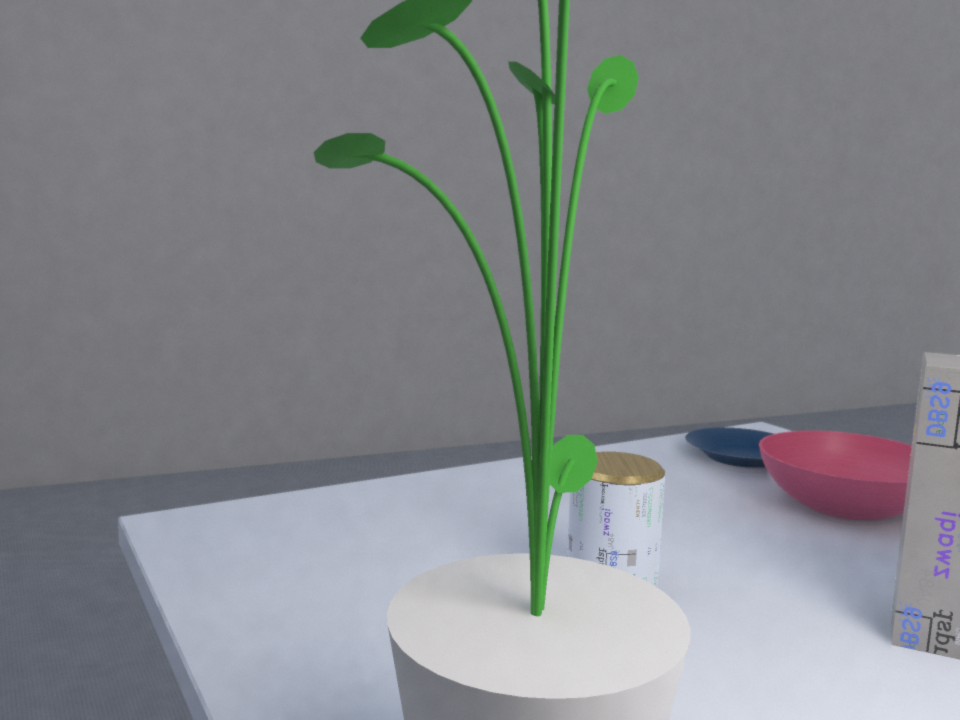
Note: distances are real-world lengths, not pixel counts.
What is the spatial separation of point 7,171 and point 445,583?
3211 millimetres

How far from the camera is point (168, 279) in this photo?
11.018ft

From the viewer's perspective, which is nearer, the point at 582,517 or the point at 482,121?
the point at 582,517

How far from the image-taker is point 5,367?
10.467 feet

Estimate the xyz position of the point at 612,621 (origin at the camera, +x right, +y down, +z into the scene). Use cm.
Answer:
(6.1, 12.0, 40.2)

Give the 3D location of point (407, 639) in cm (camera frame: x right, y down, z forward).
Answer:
(-3.2, 12.2, 38.1)

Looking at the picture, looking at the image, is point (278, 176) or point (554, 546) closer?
point (554, 546)

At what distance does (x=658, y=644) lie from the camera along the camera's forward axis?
0.382 meters

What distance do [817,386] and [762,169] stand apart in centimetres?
125.1

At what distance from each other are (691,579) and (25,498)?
305.6 centimetres

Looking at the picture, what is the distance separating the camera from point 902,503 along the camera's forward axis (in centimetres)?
85.0

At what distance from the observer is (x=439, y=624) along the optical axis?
0.395 meters

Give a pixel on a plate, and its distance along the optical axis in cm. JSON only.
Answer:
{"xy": [730, 445], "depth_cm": 114.3}

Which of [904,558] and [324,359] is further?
[324,359]

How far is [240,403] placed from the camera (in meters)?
3.554

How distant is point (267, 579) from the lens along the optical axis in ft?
2.369

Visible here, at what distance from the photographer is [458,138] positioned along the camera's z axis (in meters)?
3.717

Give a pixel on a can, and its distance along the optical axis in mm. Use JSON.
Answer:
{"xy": [619, 515], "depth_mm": 664}

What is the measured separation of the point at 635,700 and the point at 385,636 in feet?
1.046
